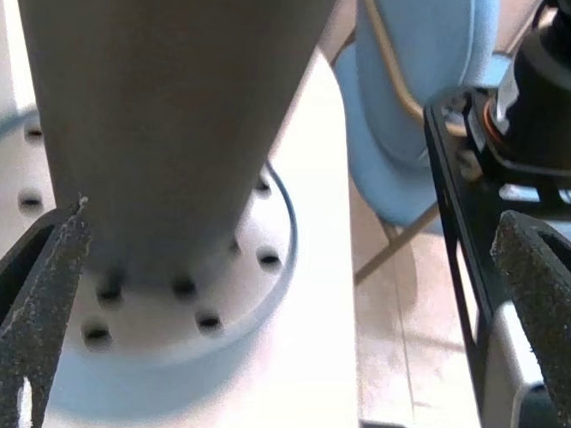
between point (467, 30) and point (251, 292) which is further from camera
It's point (467, 30).
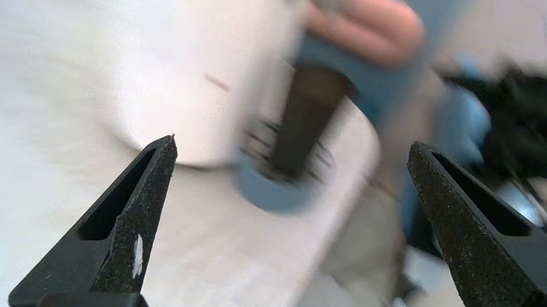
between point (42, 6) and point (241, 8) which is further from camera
It's point (42, 6).
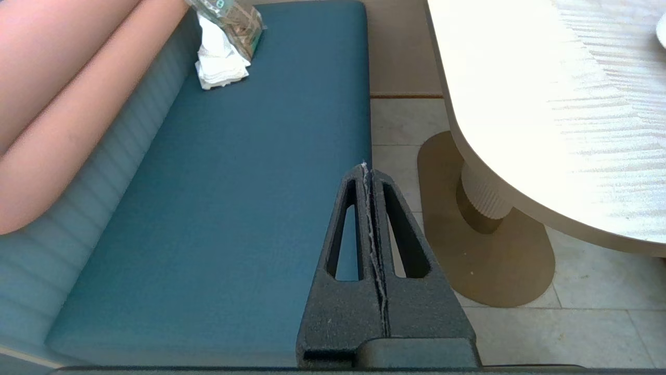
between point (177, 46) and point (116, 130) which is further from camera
It's point (177, 46).
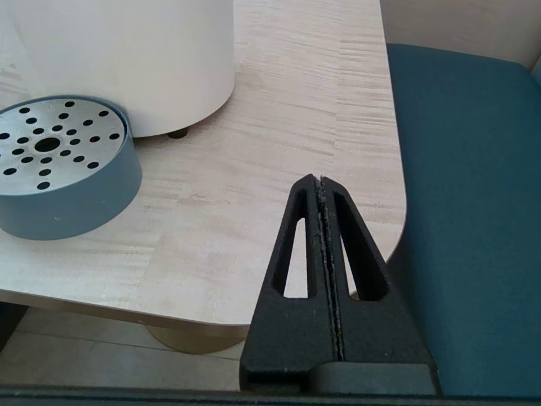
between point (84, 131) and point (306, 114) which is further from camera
It's point (306, 114).
